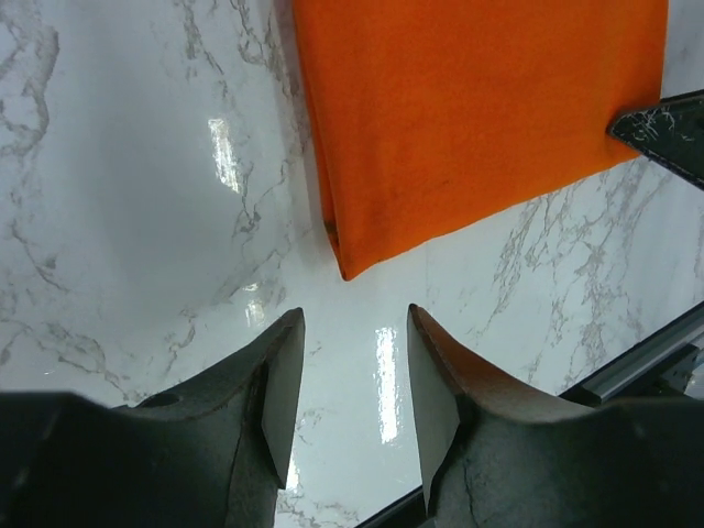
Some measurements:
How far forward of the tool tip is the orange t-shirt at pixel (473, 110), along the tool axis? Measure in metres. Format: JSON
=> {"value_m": 0.08}
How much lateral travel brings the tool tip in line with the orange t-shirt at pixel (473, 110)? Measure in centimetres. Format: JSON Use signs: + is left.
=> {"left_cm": -5}
